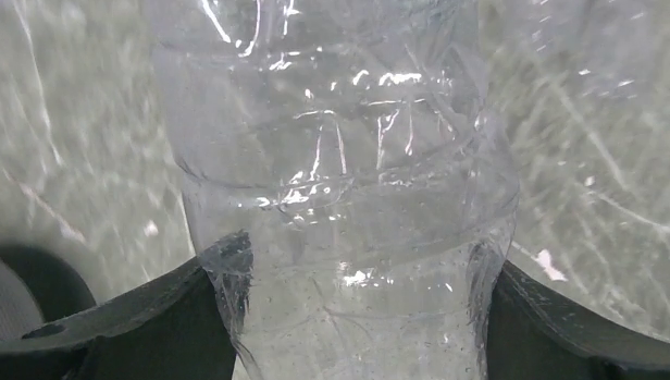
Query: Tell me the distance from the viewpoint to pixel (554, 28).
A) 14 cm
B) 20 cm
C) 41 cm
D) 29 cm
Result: C) 41 cm
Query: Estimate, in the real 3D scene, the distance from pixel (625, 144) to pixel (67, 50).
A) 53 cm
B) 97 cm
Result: A) 53 cm
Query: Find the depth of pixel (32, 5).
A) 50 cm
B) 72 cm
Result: A) 50 cm
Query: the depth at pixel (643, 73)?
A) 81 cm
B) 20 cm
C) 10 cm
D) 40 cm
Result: D) 40 cm
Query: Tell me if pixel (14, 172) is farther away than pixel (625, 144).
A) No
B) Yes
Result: B) Yes
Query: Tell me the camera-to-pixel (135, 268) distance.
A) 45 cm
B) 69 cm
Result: A) 45 cm
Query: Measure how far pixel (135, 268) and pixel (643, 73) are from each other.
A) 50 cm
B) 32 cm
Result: A) 50 cm
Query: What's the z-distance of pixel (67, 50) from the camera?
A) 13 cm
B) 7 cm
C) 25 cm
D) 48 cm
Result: D) 48 cm
